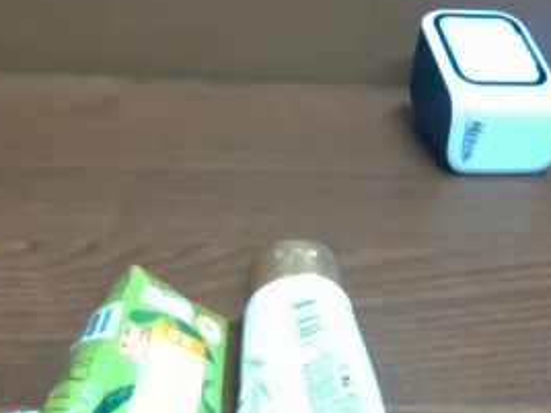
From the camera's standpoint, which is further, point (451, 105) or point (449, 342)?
point (451, 105)

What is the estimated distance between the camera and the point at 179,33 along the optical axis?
1.973 feet

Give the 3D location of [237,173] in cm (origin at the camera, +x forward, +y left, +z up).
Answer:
(48.0, 2.8, 2.4)

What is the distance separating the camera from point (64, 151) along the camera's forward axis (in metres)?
0.483

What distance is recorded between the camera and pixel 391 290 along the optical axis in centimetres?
38.6

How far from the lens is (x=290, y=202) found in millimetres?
455

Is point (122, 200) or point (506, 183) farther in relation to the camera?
point (506, 183)

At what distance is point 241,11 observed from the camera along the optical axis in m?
0.594

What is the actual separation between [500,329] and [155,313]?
0.641 feet

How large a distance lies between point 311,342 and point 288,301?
0.078 ft

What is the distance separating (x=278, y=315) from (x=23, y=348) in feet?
0.424

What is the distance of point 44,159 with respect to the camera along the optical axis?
0.472 meters

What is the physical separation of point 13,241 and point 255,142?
8.09 inches

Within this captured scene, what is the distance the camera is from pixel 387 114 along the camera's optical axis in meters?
0.587

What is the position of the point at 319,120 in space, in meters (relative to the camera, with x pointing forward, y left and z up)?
(0.564, -0.036, 0.073)

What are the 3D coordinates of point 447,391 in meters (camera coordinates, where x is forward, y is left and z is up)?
(0.328, -0.081, -0.088)

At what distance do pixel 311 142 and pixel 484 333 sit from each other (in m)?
0.220

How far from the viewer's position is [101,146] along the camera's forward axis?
0.494 m

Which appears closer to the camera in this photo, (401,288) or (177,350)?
(177,350)

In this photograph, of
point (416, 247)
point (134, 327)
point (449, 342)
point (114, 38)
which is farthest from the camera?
point (114, 38)

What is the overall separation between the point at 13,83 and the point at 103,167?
17.4cm

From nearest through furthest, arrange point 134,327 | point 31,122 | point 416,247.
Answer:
point 134,327, point 416,247, point 31,122

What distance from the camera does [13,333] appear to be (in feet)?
1.079
